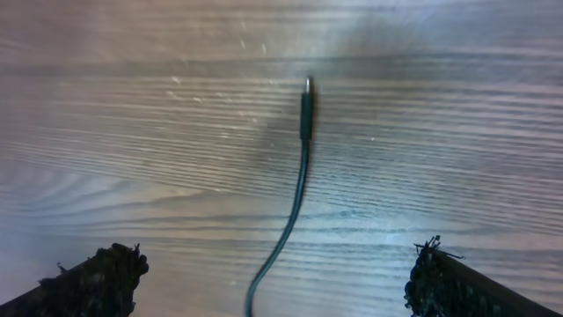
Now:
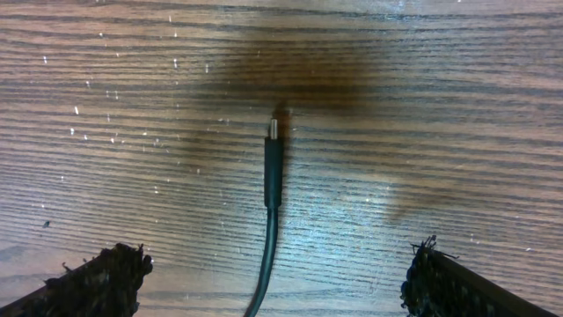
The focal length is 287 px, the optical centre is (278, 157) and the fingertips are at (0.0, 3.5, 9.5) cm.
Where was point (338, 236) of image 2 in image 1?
[351, 167]
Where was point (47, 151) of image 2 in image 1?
[153, 109]
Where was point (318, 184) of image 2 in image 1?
[337, 128]
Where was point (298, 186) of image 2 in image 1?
[323, 129]
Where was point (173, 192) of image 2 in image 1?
[236, 136]
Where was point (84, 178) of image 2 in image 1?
[174, 128]
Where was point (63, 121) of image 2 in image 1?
[166, 88]
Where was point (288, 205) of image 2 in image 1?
[316, 144]
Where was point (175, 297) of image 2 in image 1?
[232, 219]
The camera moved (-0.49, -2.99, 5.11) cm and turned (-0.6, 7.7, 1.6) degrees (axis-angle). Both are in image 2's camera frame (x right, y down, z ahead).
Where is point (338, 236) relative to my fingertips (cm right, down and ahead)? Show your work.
Match in image 1: (351, 167)
Lens distortion: small
Without the rotation = (351, 167) rotated by (0.6, -7.7, -1.6) degrees = (311, 162)
Shift in y = 162 − 236 = -74 px
Pixels from centre = 162 − 157 = 5 px
Depth = (focal length × move down − pixels from centre × move ahead) ÷ shift = (287 × (-2.99) − 5 × 5.11) ÷ (-74) = (-858.13 − 25.55) ÷ (-74) = -883.68 ÷ (-74) = 11.9 cm
Right of the camera = (x − centre x) × depth ÷ focal length = (338 − 278) × 11.9 ÷ 287 = 2.5 cm
Down from the camera = (y − centre y) × depth ÷ focal length = (236 − 157) × 11.9 ÷ 287 = 3.3 cm
Offset = (right, down, depth) − fingertips = (2.5, 3.3, 11.9) − (0.0, 3.5, 9.5) = (2.5, -0.2, 2.4) cm
Between the fingers? no
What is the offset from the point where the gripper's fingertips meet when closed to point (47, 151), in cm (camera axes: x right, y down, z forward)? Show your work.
Match in image 1: (153, 109)
Lens distortion: small
Without the rotation = (153, 109) rotated by (0.6, -7.7, -1.6) degrees = (102, 107)
Shift in x = 102 − 47 = 55 px
Pixels from centre = 102 − 278 = -176 px
Depth = (focal length × move right − pixels from centre × move ahead) ÷ shift = (287 × (-0.49) − (-176) × 5.11) ÷ 55 = (-140.63 − (-899.36)) ÷ 55 = 758.73 ÷ 55 = 13.8 cm
Right of the camera = (x − centre x) × depth ÷ focal length = (47 − 278) × 13.8 ÷ 287 = -11.1 cm
Down from the camera = (y − centre y) × depth ÷ focal length = (151 − 157) × 13.8 ÷ 287 = -0.3 cm
Offset = (right, down, depth) − fingertips = (-11.1, -0.3, 13.8) − (0.0, 3.5, 9.5) = (-11.1, -3.8, 4.3) cm
Between the fingers? no
